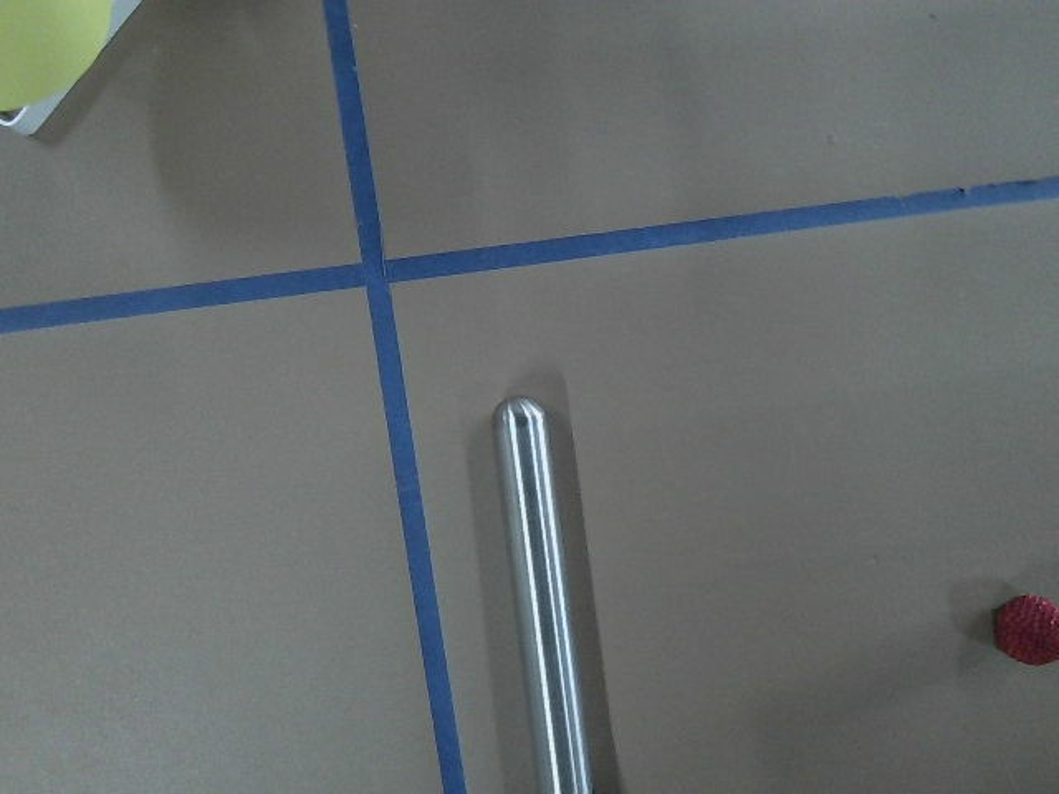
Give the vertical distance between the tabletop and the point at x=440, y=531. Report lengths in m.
Roughly 0.000m.
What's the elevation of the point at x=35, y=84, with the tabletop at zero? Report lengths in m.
Roughly 0.080m.
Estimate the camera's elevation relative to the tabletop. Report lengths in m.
Roughly 0.331m.
